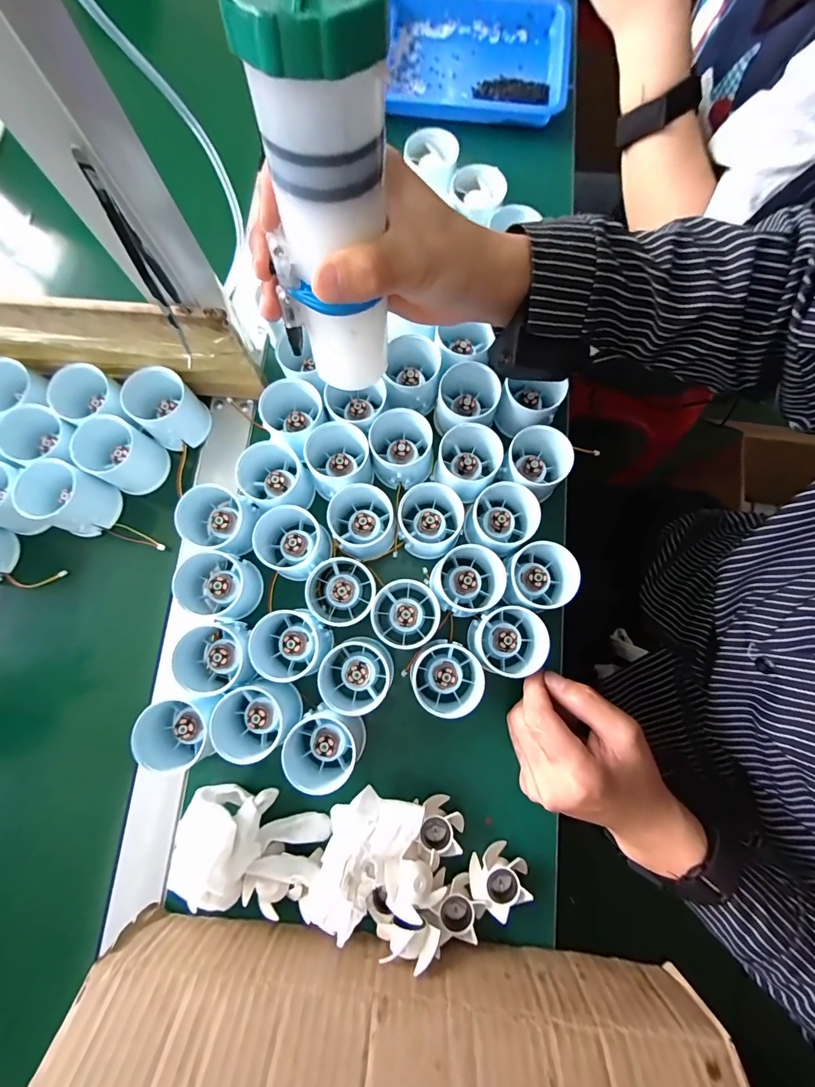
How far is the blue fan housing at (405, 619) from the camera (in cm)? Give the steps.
Endpoints: (405, 579), (405, 651)
Actual span ≈ 5.8 cm
Apparent span = 651 − 579 = 72 px
Focal length ≈ 420 px
Distance = focal length × actual span ÷ apparent span = 420 × 5.8 ÷ 72 = 33.8 cm
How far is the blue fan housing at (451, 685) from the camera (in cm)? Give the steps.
Endpoints: (447, 641), (447, 719)
Actual span ≈ 6.2 cm
Apparent span = 719 − 641 = 78 px
Distance = focal length × actual span ÷ apparent span = 420 × 6.2 ÷ 78 = 33.4 cm
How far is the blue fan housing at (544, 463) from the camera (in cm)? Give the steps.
Endpoints: (558, 430), (517, 482)
Actual span ≈ 5.7 cm
Apparent span = √((558 − 517)² + (482 − 430)²) = 66 px
Distance = focal length × actual span ÷ apparent span = 420 × 5.7 ÷ 66 = 36.3 cm
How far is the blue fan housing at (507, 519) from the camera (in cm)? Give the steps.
Endpoints: (465, 519), (540, 519)
Actual span ≈ 6.3 cm
Apparent span = 540 − 465 = 75 px
Distance = focal length × actual span ÷ apparent span = 420 × 6.3 ÷ 75 = 35.3 cm
